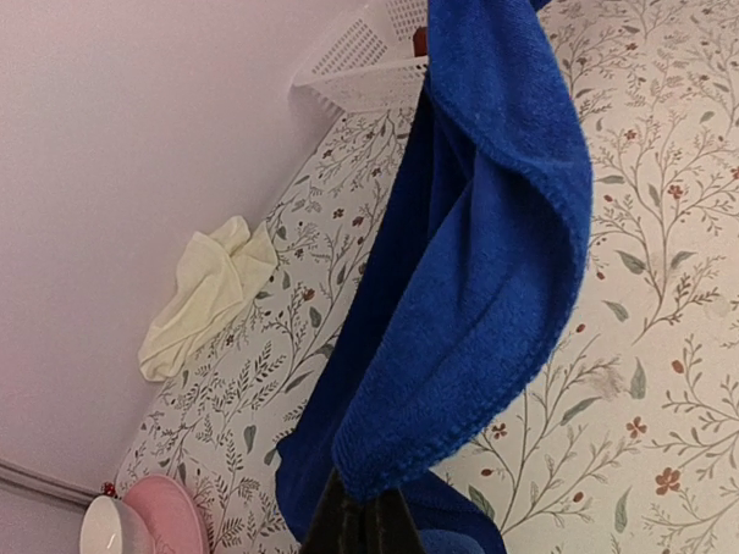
How far apart, point to point, are the point at column 709, row 239 and the point at column 243, row 422? [centimetres] Roughly is fine. -> 49cm or so.
Need the farther of the point at column 246, row 223 and the point at column 59, row 71 from the camera. -> The point at column 246, row 223, by depth.
Distance of the point at column 211, row 230 from camera < 36cm? (Y/N) -> N
Which is closer to where the photo was taken from, the point at column 243, row 422 or the point at column 237, row 247? -> The point at column 243, row 422, I think.
What's the depth to the point at column 639, row 92? [centimetres] Roughly is fine. -> About 38cm from the camera.
Is the separation between the point at column 709, row 239 and the camera under 60cm? (Y/N) -> Y
